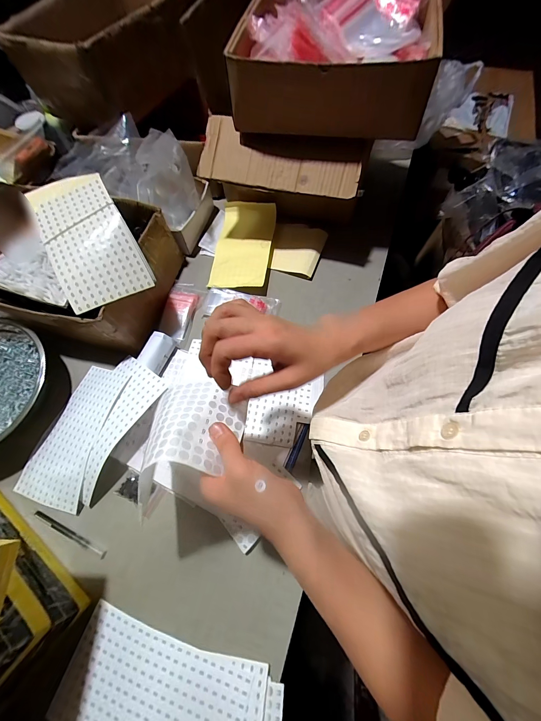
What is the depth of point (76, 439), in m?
0.46
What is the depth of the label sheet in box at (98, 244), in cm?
46.2
